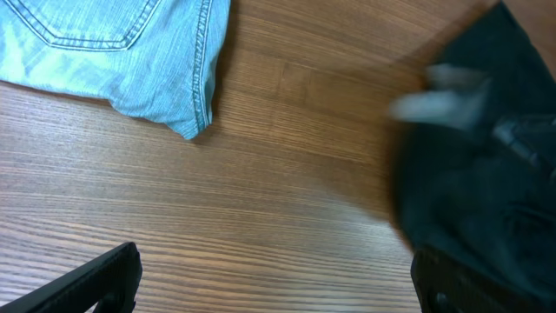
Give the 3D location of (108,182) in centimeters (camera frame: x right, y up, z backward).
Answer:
(-17.1, -2.5, -28.0)

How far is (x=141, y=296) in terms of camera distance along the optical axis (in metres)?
0.285

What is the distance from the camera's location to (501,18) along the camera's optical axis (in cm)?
45.3

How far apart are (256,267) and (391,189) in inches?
8.08

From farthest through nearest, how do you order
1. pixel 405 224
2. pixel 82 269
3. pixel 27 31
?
pixel 405 224
pixel 27 31
pixel 82 269

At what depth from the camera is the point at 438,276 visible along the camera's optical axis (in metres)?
0.080

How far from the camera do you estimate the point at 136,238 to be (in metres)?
0.286

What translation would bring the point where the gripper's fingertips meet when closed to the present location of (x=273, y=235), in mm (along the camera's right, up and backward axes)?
(-5, -57, -234)

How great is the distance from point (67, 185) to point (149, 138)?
0.087m

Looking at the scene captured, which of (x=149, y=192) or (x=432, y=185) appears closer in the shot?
(x=149, y=192)

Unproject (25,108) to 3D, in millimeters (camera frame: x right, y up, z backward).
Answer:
(-238, 46, -263)

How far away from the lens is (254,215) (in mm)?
323

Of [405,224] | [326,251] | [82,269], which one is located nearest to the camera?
[82,269]

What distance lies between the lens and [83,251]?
0.271 metres

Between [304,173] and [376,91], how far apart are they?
0.153 m

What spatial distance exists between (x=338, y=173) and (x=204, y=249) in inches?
7.22

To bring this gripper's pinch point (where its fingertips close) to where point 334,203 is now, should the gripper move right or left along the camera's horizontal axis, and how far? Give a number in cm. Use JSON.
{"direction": "right", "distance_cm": 7.0}

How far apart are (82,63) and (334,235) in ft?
1.067

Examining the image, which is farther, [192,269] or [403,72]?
[403,72]

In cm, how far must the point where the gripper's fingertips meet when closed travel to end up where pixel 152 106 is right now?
21.8

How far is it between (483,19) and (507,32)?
0.047 metres

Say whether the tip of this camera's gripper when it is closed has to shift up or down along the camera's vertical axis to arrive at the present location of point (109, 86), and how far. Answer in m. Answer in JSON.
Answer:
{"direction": "up", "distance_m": 0.097}

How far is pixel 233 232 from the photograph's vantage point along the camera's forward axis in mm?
315

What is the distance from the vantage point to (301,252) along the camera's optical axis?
13.33 inches

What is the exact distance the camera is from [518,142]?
0.220 m

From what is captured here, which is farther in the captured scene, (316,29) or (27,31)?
(316,29)

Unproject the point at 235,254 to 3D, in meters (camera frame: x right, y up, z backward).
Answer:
(-0.048, -0.108, -0.315)
